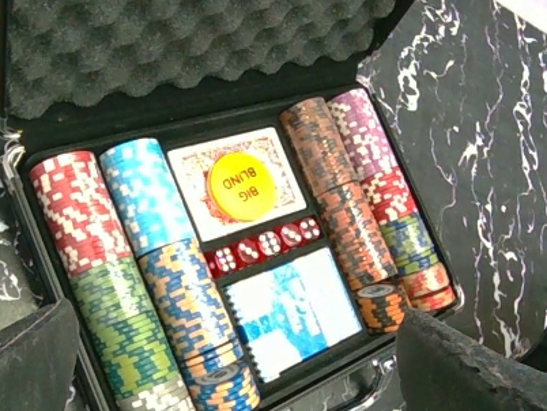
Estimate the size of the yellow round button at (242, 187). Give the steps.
True span ≈ 4.8 cm
Opposite edges: (219, 158), (263, 213)
Apparent span = √((263 − 219)² + (213 − 158)²) = 70 px
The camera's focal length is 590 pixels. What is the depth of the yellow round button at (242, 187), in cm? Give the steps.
Depth = focal length × true span / apparent span = 590 × 4.8 / 70 = 40.5 cm
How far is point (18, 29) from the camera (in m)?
0.283
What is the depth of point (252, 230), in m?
0.407
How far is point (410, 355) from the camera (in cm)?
13.8
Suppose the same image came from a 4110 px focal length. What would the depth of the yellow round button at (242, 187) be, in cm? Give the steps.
Depth = focal length × true span / apparent span = 4110 × 4.8 / 70 = 281.8 cm
